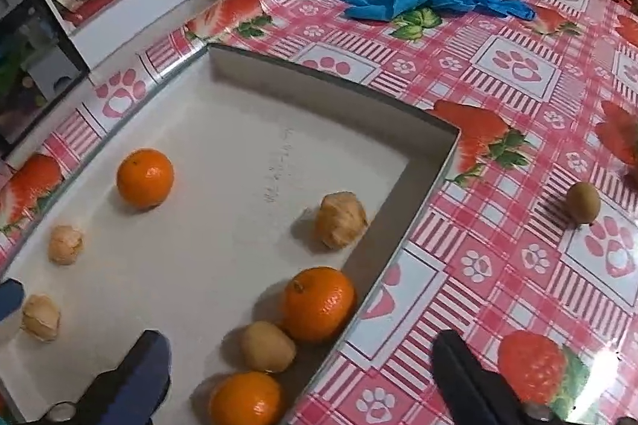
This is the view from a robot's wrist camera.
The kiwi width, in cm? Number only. 2.4
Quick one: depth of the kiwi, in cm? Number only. 16.5
